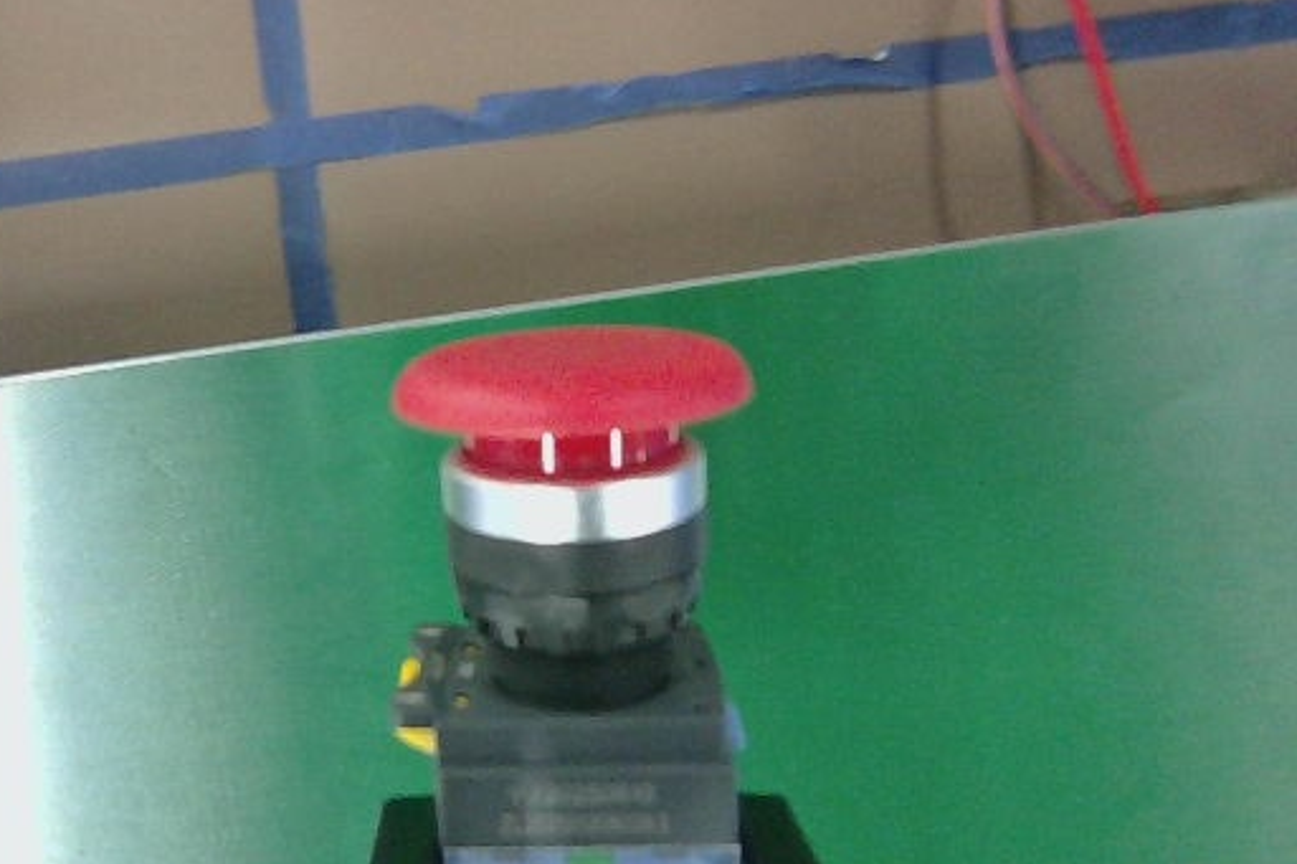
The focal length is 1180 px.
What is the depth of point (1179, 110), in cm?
26.2
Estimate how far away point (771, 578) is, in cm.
20.4
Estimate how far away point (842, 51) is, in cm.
26.1
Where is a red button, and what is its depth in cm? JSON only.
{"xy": [558, 401], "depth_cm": 13.1}
